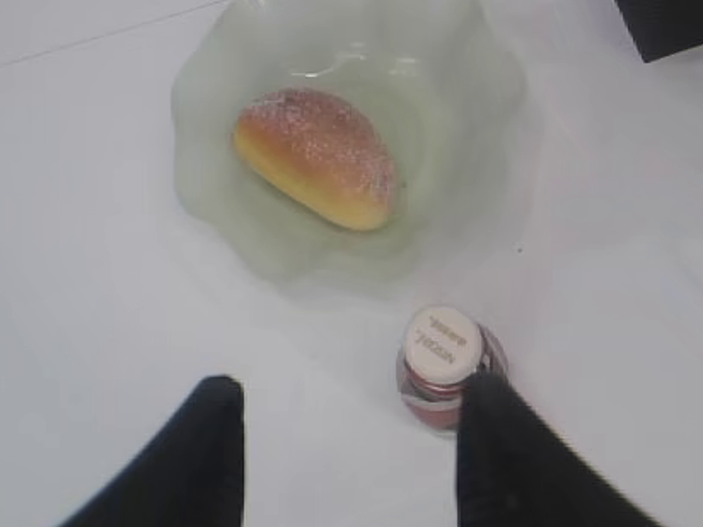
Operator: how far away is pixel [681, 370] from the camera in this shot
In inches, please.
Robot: 19.1 inches.
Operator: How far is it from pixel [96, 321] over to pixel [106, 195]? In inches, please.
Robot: 3.5 inches.
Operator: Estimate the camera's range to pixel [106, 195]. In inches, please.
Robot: 22.7 inches.
